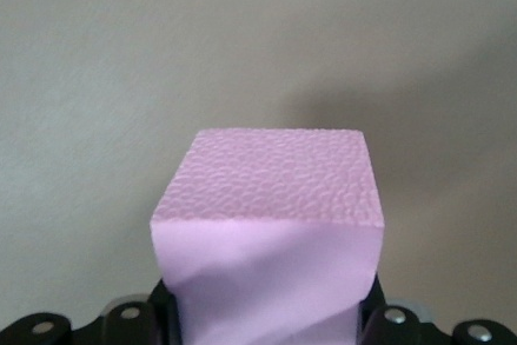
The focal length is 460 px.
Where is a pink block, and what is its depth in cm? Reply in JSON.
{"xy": [266, 225], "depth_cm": 11.3}
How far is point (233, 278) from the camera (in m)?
0.119
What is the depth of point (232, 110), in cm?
24.8
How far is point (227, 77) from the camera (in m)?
0.245
